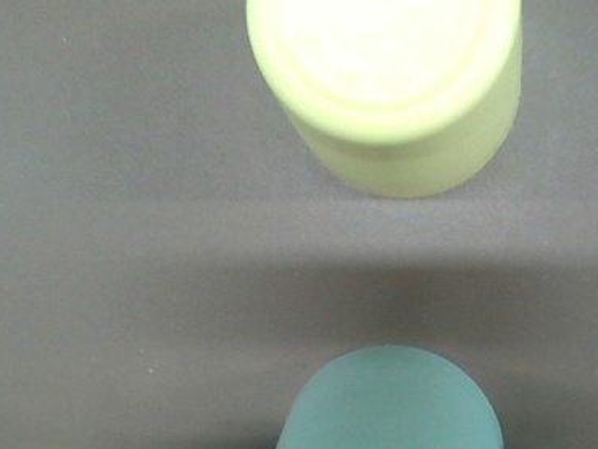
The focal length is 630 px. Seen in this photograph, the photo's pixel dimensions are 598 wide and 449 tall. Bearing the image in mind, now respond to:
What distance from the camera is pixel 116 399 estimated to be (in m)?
0.231

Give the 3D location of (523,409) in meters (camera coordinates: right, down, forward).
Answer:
(0.076, 0.063, 0.200)

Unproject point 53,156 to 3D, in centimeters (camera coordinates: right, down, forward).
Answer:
(-8.5, -2.3, 23.4)

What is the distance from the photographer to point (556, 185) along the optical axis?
0.644 feet

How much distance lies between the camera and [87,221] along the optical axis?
0.761 ft

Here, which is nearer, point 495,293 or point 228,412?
point 495,293

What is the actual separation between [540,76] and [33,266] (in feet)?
0.617

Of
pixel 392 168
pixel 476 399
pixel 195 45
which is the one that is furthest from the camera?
pixel 195 45

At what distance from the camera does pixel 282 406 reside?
0.715 ft

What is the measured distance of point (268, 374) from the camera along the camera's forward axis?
0.219 metres

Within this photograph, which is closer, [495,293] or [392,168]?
[392,168]

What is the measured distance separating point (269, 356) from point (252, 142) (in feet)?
0.243

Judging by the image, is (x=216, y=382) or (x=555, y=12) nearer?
(x=555, y=12)

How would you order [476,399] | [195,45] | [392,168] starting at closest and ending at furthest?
[392,168]
[476,399]
[195,45]

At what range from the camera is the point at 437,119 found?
125 mm

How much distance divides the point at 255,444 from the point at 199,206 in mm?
86

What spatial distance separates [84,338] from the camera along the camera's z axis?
23.3 centimetres

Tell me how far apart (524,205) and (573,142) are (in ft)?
0.084

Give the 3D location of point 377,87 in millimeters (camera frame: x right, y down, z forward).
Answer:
(16, -27, 126)

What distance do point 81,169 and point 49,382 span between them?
0.256 ft

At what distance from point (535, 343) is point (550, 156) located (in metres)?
0.062

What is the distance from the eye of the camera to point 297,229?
0.707ft

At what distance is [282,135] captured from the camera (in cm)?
21.6
